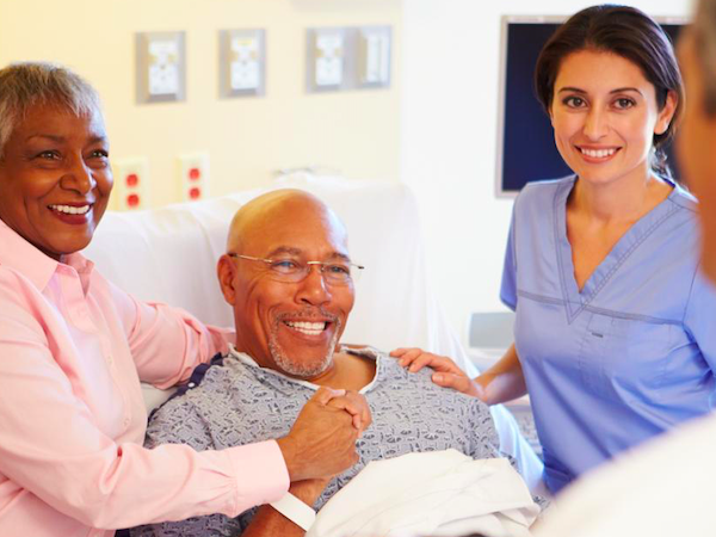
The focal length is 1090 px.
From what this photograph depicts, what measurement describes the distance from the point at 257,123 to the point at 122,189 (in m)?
0.48

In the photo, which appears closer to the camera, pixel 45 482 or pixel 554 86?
pixel 45 482

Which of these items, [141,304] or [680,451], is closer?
[680,451]

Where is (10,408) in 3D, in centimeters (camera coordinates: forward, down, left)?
(153, 19, 48)

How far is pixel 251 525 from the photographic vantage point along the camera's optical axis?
178 centimetres

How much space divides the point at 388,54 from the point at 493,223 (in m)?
0.95

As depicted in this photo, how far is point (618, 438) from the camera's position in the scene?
2069mm

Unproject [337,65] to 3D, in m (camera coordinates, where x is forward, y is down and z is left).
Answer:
(3.16, -0.59, 0.06)

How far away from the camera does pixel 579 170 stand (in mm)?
2102

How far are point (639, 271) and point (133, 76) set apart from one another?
1.38 m

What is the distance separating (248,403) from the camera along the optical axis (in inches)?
78.2

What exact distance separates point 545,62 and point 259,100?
1.06 meters

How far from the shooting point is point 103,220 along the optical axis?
2.23 metres

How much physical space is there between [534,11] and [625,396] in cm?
219

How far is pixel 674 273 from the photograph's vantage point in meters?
2.02

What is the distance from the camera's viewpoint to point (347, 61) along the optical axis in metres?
3.21

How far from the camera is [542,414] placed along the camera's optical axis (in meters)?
2.18

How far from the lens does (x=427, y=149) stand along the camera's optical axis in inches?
151

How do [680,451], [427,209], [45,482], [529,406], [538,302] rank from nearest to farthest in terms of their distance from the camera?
[680,451] < [45,482] < [538,302] < [529,406] < [427,209]

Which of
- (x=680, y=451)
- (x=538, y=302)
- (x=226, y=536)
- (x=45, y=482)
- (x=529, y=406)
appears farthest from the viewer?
(x=529, y=406)

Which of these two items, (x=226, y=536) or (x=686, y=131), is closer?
(x=686, y=131)

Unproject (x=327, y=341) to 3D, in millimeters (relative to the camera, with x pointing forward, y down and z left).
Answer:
(2068, 139, 57)

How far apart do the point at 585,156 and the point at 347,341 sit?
0.74 m
